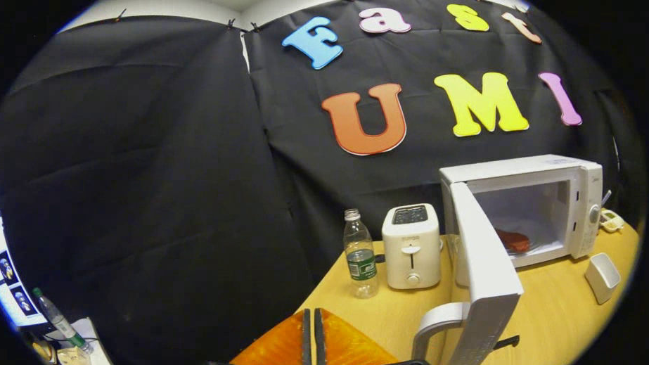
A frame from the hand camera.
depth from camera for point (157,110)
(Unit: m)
0.526 m
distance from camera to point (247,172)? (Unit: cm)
73.9 cm
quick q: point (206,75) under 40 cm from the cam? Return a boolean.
False
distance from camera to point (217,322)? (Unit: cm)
54.3 cm
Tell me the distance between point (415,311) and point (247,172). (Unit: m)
0.675 m
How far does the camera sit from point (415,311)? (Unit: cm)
34.1 cm
